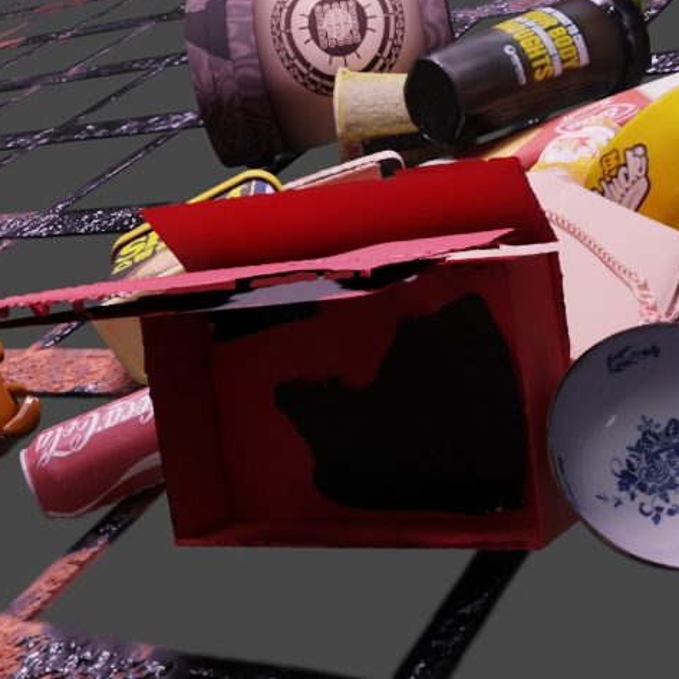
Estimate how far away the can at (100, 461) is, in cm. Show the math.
Endpoints: (27, 483), (156, 430)
Real size: about 7.9 cm
Size in pixels = sqrt((156 - 27)^2 + (483 - 430)^2) = 139 px
Focal length: about 1320 px
Depth = focal length * real size / size in pixels = 1320 * 7.9 / 139 = 75.0 cm
